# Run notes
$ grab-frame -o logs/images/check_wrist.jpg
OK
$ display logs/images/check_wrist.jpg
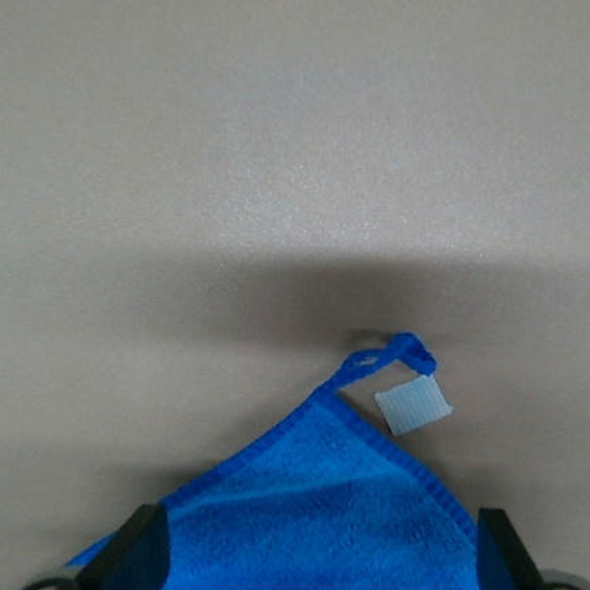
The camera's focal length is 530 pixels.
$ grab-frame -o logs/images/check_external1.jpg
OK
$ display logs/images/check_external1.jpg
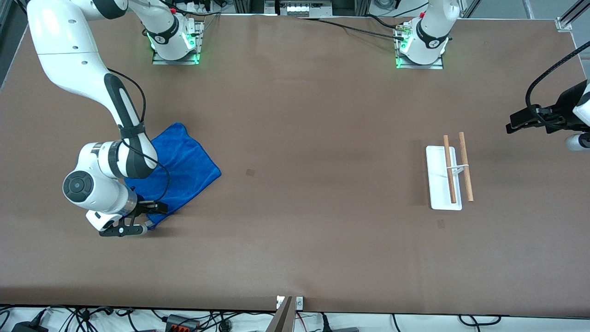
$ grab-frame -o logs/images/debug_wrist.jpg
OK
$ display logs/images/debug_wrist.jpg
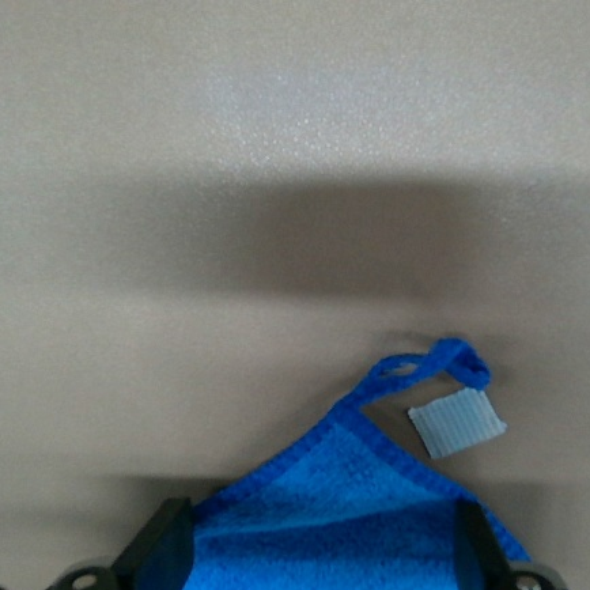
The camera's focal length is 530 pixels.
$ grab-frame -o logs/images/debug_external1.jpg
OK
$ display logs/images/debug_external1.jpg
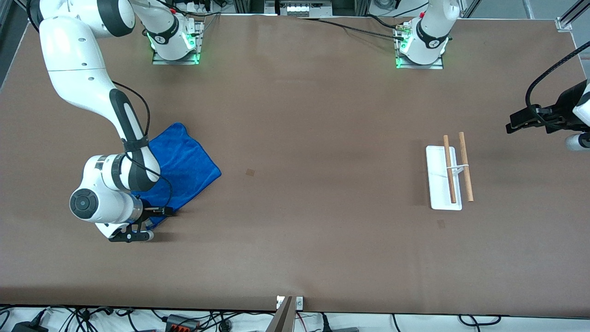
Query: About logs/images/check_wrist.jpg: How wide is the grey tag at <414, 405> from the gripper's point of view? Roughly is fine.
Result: ~0.02 metres.
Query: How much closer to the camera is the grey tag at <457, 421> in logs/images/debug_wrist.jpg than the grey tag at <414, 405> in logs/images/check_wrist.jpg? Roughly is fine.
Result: 0.04 metres.
